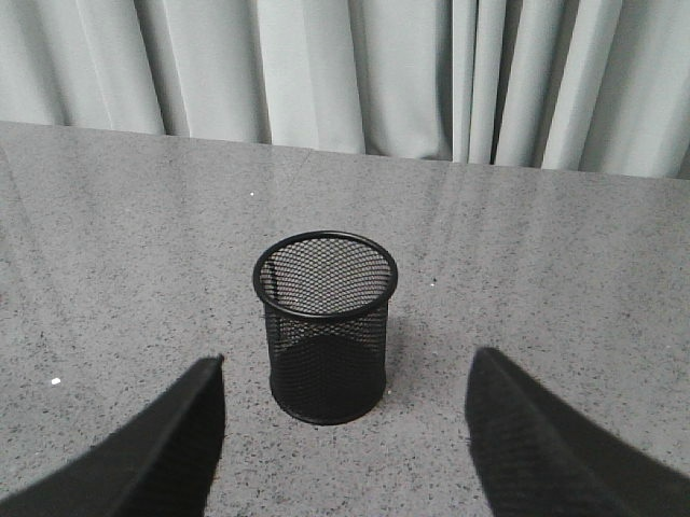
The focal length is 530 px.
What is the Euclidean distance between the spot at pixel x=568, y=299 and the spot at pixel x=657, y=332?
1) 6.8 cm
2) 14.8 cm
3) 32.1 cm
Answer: 1
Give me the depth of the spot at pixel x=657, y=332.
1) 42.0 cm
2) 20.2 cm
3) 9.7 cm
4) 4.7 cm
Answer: 1
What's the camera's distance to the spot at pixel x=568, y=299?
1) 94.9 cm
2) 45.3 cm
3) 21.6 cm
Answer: 2
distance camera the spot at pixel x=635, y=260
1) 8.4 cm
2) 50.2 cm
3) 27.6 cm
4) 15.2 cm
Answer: 2
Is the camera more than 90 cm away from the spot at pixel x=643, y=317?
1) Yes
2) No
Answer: 2
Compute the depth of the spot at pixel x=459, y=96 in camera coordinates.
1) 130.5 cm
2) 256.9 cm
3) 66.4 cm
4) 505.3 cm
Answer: 3
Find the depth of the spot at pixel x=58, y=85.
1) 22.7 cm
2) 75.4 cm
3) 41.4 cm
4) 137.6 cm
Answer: 2
